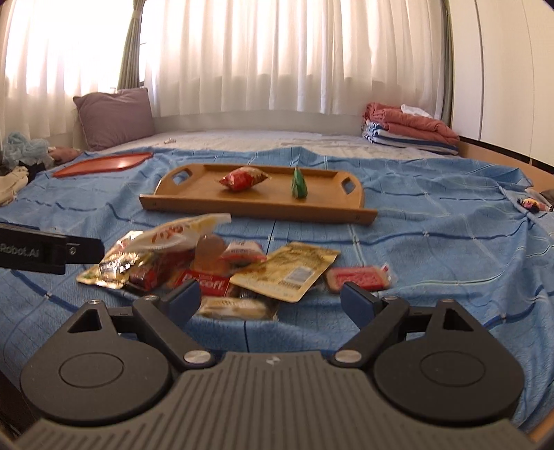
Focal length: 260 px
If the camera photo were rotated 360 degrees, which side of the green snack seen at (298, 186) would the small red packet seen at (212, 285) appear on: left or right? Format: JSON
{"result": "left"}

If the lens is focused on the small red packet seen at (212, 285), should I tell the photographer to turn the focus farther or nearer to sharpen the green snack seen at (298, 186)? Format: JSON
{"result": "farther"}

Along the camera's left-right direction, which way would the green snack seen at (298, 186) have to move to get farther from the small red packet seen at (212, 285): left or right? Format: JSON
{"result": "right"}

